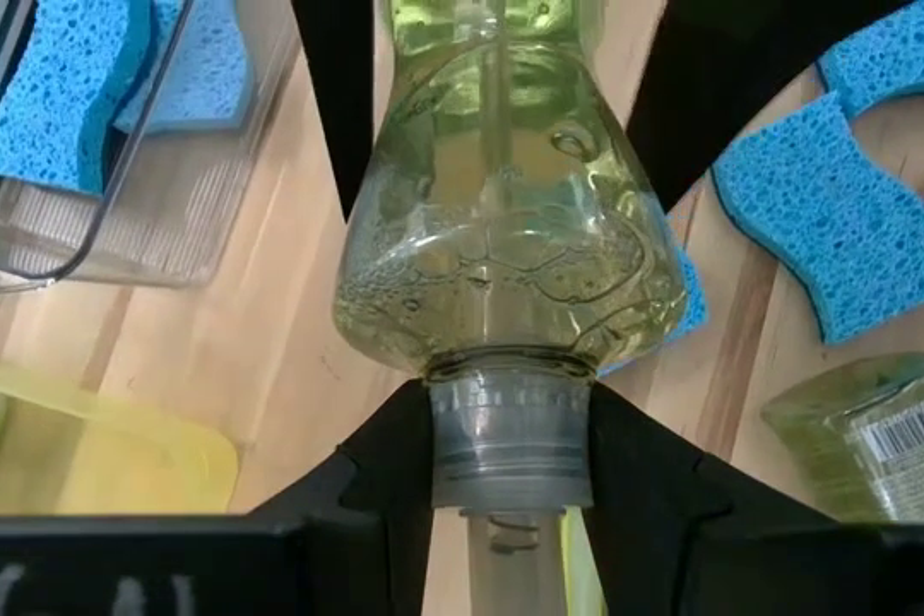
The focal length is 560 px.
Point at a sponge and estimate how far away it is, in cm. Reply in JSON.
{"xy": [844, 223], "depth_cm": 25.7}
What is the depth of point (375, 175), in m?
0.10
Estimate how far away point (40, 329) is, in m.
0.29
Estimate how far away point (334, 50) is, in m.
0.10
